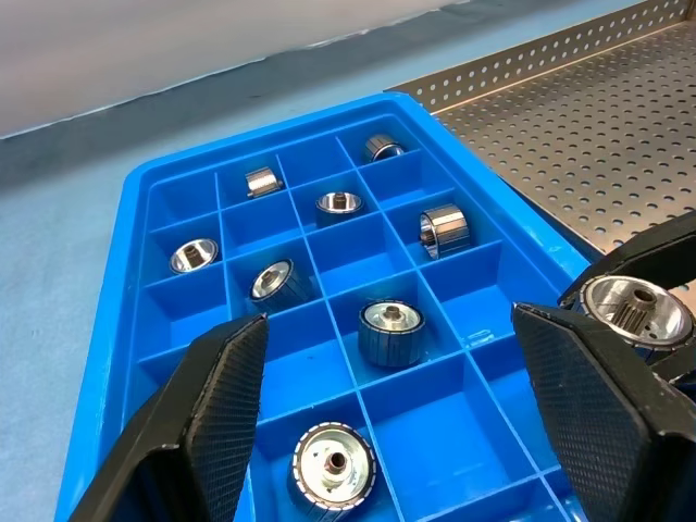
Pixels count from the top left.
Which is the closer of the two, point <323, 159> or point <364, 380>?
point <364, 380>

What's the z-distance of point <168, 485> from the camera? Report lengths in cm. Just the number.
6.2

Distance, point <323, 159> to point <168, 485>? Report lengths in cm. Just the number.
28.3

What is the range offset of point <479, 178> behind point <631, 285>? Report lengths in cm. Just the number.
9.7

Not the pixel distance, the real one: how far is point <530, 372> from point <380, 263>? Report lengths in cm. Just the number.
17.3

What is the depth value of point <380, 263>? Report lengths in cm. Just the number.
26.9

What distance is point <530, 372> from the camera at? Report lengths in cm. Just the number.
10.0

